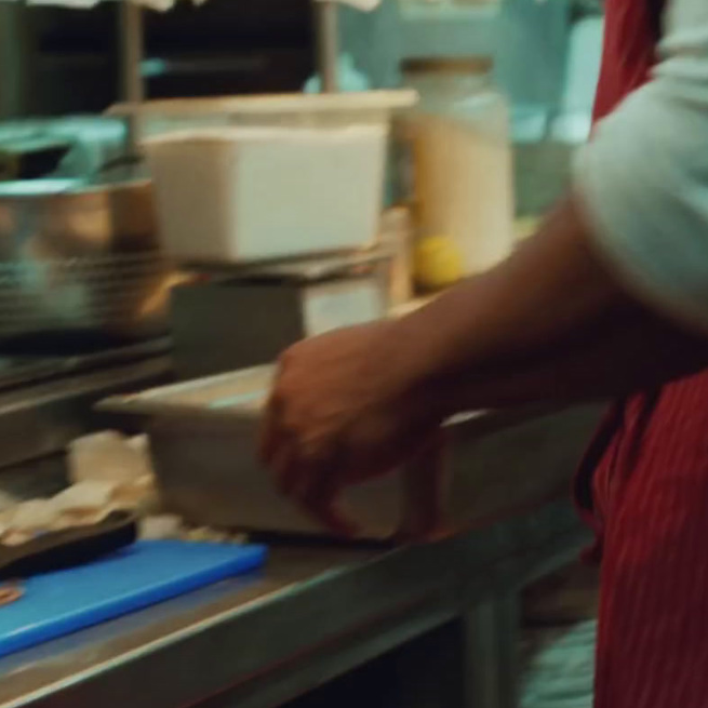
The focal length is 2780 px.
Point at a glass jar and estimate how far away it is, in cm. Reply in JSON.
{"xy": [459, 169], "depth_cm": 243.4}
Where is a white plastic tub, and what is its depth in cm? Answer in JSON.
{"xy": [266, 174], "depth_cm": 206.7}
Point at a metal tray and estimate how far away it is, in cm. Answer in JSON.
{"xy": [382, 504], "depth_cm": 181.4}
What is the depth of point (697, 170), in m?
1.35
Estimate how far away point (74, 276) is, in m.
2.11
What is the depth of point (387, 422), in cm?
148.3
